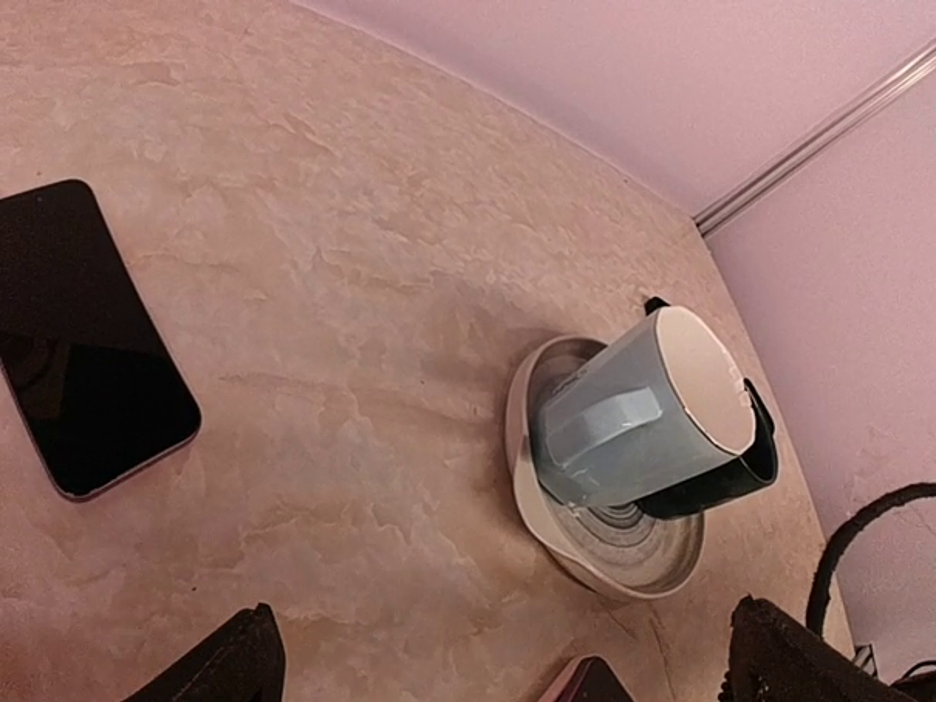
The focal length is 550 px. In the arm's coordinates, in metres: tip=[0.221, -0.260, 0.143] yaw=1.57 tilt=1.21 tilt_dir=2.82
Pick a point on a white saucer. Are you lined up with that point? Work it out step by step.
White saucer: at (630, 555)
Where the gripper would land if lowered vertically: (278, 668)
Offset right in the picture ~ 0.210 m
Offset up in the picture ~ 0.083 m
Picture right, in the arm's axes = (cos(yaw), sin(yaw)) = (cos(1.57), sin(1.57)) = (0.001, 1.000)
Picture up, in the arm's axes = (-sin(yaw), cos(yaw)) = (-1.000, 0.001)
Move = offset right * picture right + offset up * picture up = 0.210 * (0.001, 1.000) + 0.083 * (-1.000, 0.001) = (-0.083, 0.210) m
New position = tip + move = (0.221, -0.260) + (-0.083, 0.210) = (0.138, -0.050) m
Distance to move = sqrt((-0.083)**2 + 0.210**2) = 0.226 m
Lined up (within 0.02 m)? 0.226 >= 0.02, so no
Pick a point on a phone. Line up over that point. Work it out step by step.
Phone: at (104, 401)
Where the gripper would land if lowered vertically: (278, 668)
Offset right in the picture ~ -0.094 m
Offset up in the picture ~ 0.083 m
Picture right, in the arm's axes = (cos(yaw), sin(yaw)) = (cos(1.57), sin(1.57)) = (0.001, 1.000)
Picture up, in the arm's axes = (-sin(yaw), cos(yaw)) = (-1.000, 0.001)
Move = offset right * picture right + offset up * picture up = -0.094 * (0.001, 1.000) + 0.083 * (-1.000, 0.001) = (-0.083, -0.094) m
New position = tip + move = (0.221, -0.260) + (-0.083, -0.094) = (0.138, -0.354) m
Distance to move = sqrt((-0.083)**2 + (-0.094)**2) = 0.125 m
Lined up already (within 0.02 m)? 0.125 >= 0.02, so no
